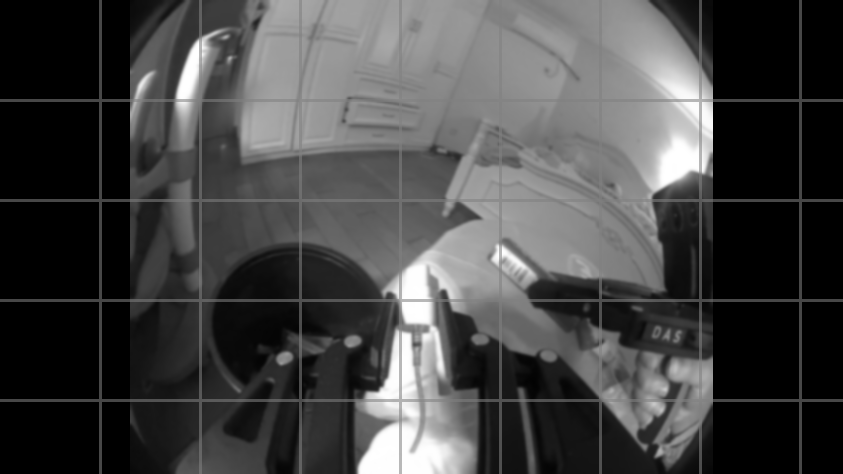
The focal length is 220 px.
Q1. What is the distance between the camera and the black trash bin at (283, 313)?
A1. 0.41 metres

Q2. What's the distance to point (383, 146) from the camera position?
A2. 2.17 metres

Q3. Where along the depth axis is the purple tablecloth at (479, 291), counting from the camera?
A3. 0.25 metres

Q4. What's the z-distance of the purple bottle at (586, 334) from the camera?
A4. 0.23 metres

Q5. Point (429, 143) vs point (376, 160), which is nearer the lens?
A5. Point (376, 160)

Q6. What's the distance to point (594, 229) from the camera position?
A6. 0.89 metres

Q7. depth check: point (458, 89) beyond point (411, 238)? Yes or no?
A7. Yes

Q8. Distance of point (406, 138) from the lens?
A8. 2.32 metres

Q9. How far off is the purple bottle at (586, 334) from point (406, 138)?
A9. 2.48 metres

